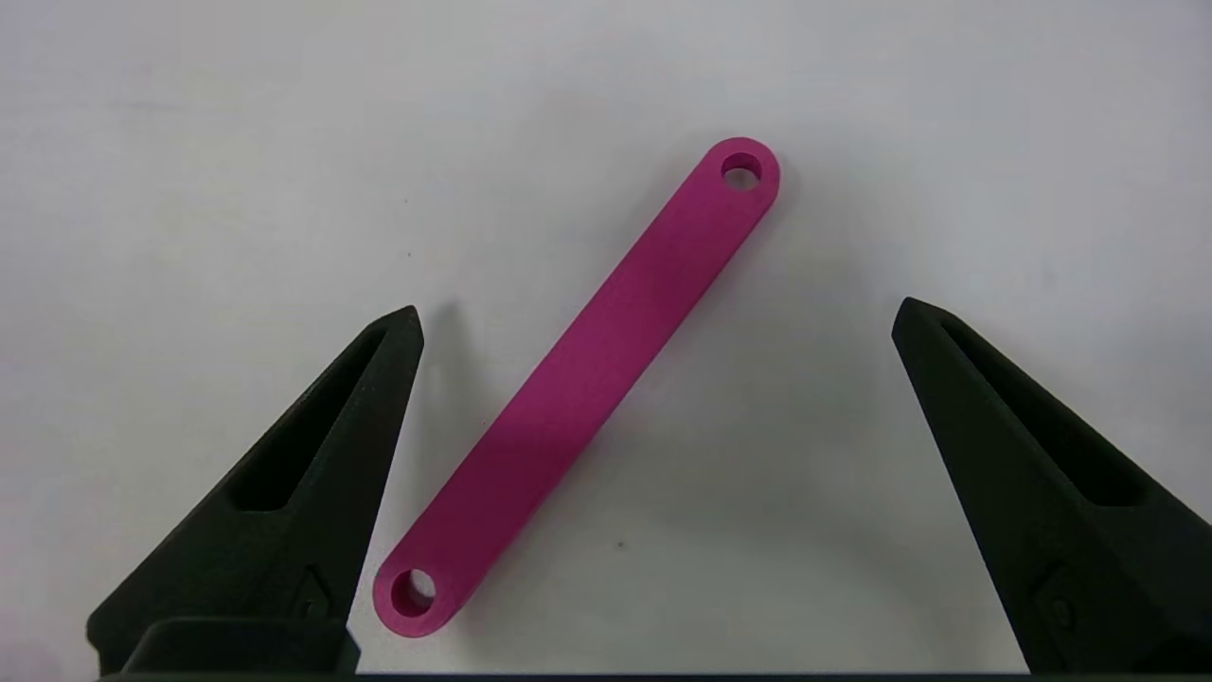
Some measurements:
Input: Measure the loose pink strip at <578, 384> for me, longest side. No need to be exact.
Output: 13 cm
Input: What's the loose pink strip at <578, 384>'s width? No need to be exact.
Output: 2 cm
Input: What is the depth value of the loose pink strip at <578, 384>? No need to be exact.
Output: 13 cm
